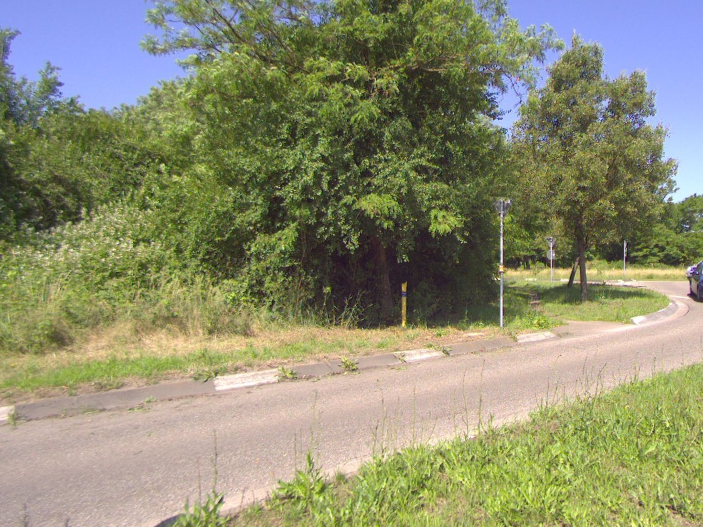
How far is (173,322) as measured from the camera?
982 centimetres

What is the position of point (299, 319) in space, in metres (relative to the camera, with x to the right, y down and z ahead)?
(-1.07, 1.14, 11.25)

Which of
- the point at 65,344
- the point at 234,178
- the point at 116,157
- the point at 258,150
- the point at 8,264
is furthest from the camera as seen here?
the point at 116,157

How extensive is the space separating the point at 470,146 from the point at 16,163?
12.1 m

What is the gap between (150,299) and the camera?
33.1 feet

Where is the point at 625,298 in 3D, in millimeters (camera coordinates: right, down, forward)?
(9646, 1182, 17232)

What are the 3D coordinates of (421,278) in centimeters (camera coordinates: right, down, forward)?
(205, 40, 1485)

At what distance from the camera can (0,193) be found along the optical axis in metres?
15.3

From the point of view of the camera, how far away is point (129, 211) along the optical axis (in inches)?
581

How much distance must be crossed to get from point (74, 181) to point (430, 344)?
40.8 feet

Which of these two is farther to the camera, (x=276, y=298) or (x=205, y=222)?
(x=276, y=298)

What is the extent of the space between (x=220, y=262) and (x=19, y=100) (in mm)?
10512

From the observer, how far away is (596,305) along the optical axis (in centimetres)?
1505

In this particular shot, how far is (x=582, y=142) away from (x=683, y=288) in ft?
32.8

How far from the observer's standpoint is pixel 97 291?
1085 cm

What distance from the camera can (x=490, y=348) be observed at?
8.96 m

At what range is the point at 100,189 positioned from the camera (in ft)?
53.4

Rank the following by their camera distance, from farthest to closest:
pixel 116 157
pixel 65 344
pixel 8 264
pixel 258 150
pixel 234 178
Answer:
pixel 116 157, pixel 234 178, pixel 8 264, pixel 258 150, pixel 65 344

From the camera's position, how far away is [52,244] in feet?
45.9

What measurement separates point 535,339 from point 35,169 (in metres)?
13.9

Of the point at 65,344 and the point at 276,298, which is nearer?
the point at 65,344

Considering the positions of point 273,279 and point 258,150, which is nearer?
point 258,150

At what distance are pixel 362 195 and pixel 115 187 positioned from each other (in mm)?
11693
